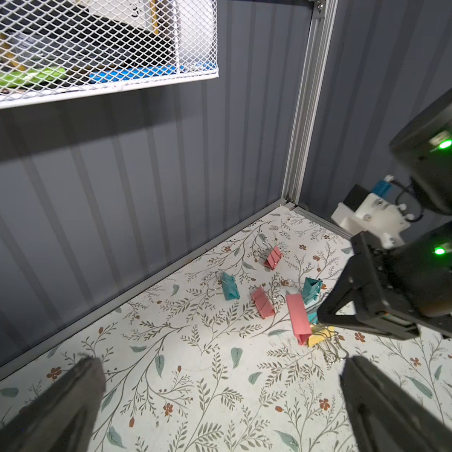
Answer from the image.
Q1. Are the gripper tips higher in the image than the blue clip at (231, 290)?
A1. No.

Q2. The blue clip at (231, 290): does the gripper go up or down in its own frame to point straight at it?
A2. Down.

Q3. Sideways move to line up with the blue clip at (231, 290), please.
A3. Right: 2.2 cm.

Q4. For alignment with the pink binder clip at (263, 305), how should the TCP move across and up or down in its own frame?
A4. Right: 7.9 cm, then down: 23.7 cm.

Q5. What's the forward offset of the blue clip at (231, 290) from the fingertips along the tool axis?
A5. 30.9 cm.

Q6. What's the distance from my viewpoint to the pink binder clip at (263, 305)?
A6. 45.5 cm.

